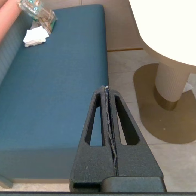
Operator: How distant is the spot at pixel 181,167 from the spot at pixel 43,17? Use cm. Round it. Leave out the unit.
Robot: 118
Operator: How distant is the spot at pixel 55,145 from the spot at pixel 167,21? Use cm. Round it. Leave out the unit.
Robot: 49
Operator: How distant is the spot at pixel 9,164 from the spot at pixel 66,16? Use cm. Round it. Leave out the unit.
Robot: 103
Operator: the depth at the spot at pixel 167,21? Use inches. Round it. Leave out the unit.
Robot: 19
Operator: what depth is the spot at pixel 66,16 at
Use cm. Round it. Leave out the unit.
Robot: 125
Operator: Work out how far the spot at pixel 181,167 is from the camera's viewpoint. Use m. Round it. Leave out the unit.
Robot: 0.94
